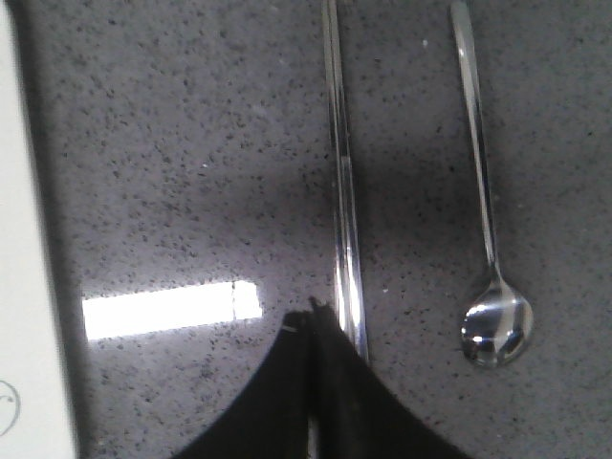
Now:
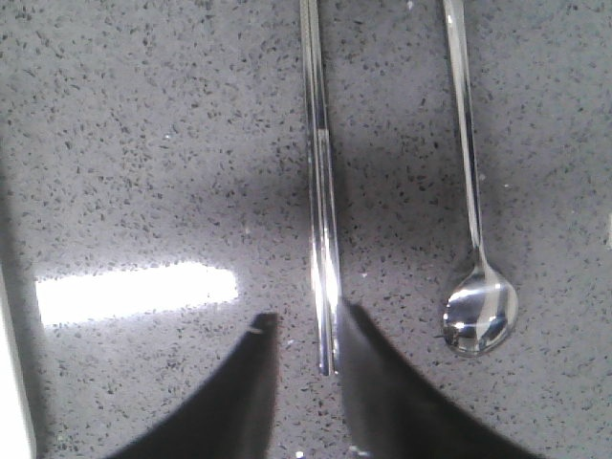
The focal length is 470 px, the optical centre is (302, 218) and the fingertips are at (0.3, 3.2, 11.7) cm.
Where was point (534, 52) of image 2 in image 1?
[542, 82]
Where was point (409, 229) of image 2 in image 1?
[427, 247]
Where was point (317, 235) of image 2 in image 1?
[341, 253]
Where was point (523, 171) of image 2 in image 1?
[536, 192]
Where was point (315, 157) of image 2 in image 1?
[338, 181]
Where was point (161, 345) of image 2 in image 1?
[195, 356]
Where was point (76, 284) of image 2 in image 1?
[120, 300]
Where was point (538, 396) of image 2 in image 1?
[556, 408]
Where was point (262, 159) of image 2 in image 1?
[290, 184]
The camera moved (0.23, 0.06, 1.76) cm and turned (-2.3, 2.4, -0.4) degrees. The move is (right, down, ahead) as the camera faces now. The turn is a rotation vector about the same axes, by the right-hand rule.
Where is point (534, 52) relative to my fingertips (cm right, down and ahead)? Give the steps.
Same point in image 1: (542, 82)
Lens distortion: small
Corrected for the turn = (542, 82) rotated by (2.3, -2.4, 0.4) degrees = (521, 66)
Parallax in y = 66 - 52 = 14 px
Pixels from centre = 66 - 218 = -152 px
Depth = (focal length · move down - pixels from centre · move ahead) / parallax = (470 · 0.06 - (-152) · 1.76) / 14 = (28.2 - (-267.52)) / 14 = 295.72 / 14 = 21.1 cm
Right of the camera = (x - centre x) · depth / focal length = (534 - 302) · 21.1 / 470 = 10.4 cm
Down from the camera = (y - centre y) · depth / focal length = (52 - 218) · 21.1 / 470 = -7.5 cm
From the fingertips = (right, down, depth) - fingertips = (10.4, -7.5, 21.1) - (0.3, 3.2, 11.7) = (10.1, -10.7, 9.4) cm
Between the fingers? no
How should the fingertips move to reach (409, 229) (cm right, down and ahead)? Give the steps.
Same point in image 1: (427, 247)
Lens distortion: small
Corrected for the turn = (427, 247) rotated by (2.3, -2.4, 0.4) degrees = (406, 229)
Parallax in x = 406 - 409 = -3 px, too small to triangulate
Depth by eye ≈ 22.3 cm
Right of the camera = (x - centre x) · depth / focal length = (409 - 302) · 22.3 / 470 = 5.1 cm
Down from the camera = (y - centre y) · depth / focal length = (229 - 218) · 22.3 / 470 = 0.5 cm
From the fingertips = (right, down, depth) - fingertips = (5.1, 0.5, 22.3) - (0.3, 3.2, 11.7) = (4.8, -2.7, 10.6) cm
Between the fingers? no
